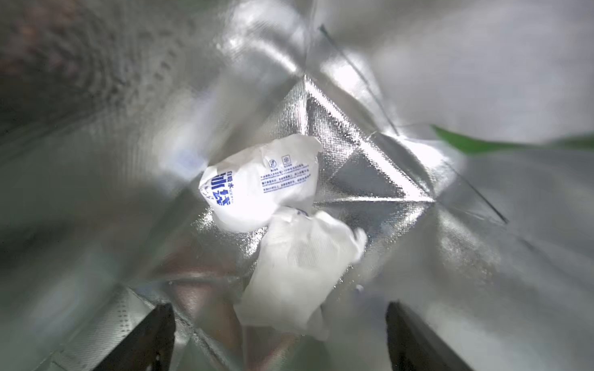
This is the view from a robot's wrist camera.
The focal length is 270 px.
Give me the depth of point (410, 188).
A) 0.24 m
B) 0.45 m
C) 0.13 m
D) 0.07 m
A)
How far does point (368, 244) lie from the point of view of this shot?
A) 0.25 m
B) 0.45 m
A)
Which is further into the scene, point (379, 238) or point (135, 345)?
A) point (379, 238)
B) point (135, 345)
A)
I'm wondering how far point (379, 238) is from point (410, 188).
A) 0.05 m
B) 0.02 m
C) 0.03 m
A)
Is the camera more than 0.2 m away from point (393, 218)?
A) No
B) Yes
B)
Point (368, 244) from point (458, 347), distance?
A) 0.05 m
B) 0.10 m
C) 0.43 m
D) 0.21 m
B)
Determine whether point (428, 366) or point (458, 347) is closer to the camera.
A) point (428, 366)
B) point (458, 347)
A)
